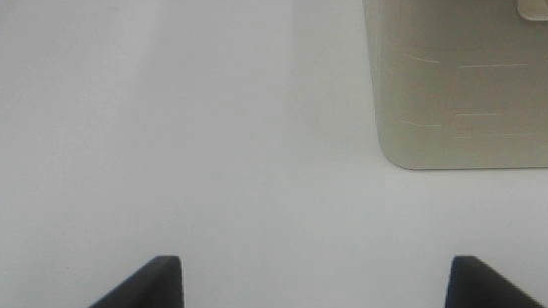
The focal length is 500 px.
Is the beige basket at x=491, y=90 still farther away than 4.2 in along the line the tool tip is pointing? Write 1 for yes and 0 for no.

1

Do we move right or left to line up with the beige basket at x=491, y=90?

That's right.

